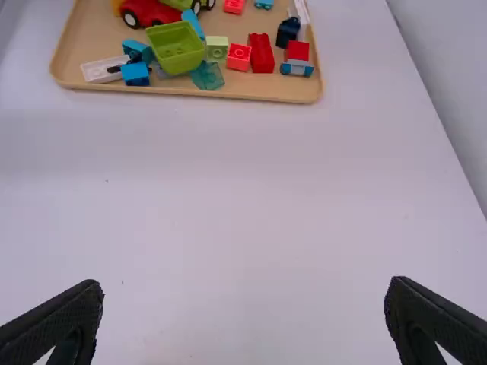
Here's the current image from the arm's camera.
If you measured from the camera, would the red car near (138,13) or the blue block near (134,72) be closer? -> The blue block.
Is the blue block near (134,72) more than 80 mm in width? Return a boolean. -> False
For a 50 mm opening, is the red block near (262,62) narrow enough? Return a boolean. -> True
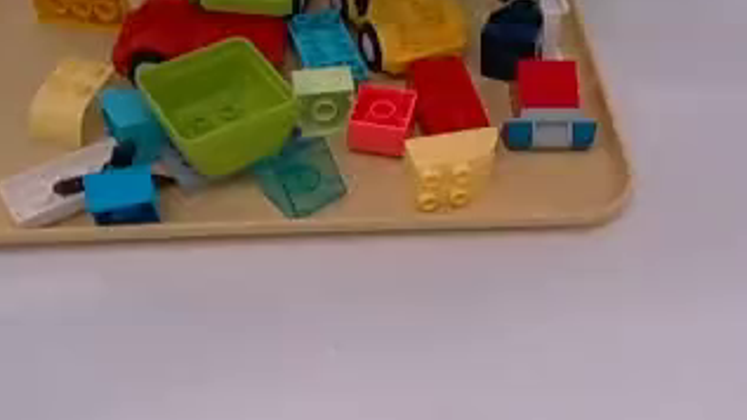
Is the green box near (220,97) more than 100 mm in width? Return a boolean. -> False
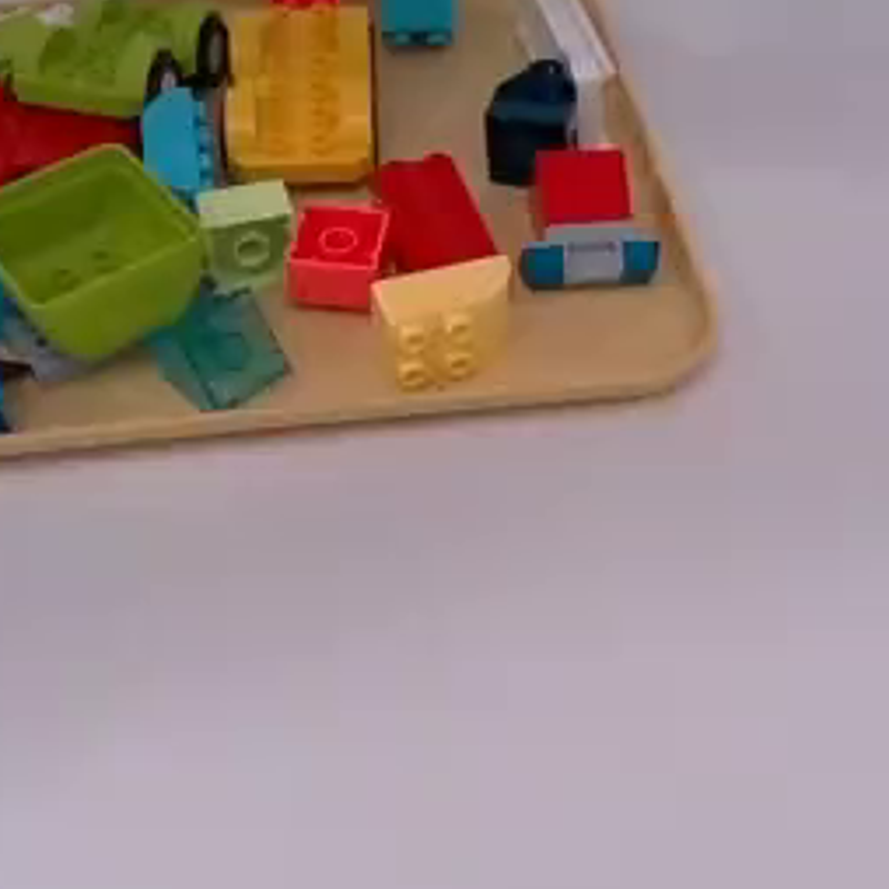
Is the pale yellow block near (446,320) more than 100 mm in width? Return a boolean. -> False
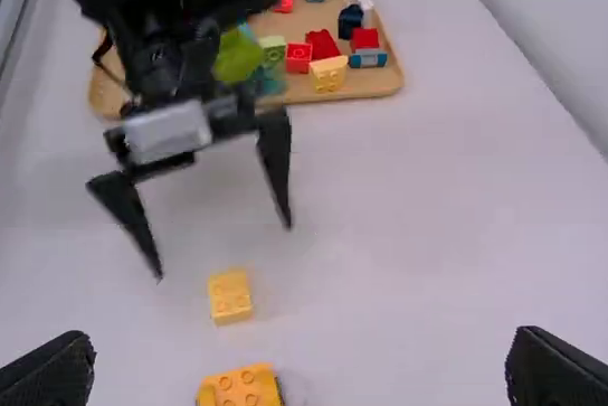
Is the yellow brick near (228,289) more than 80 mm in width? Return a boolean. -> False
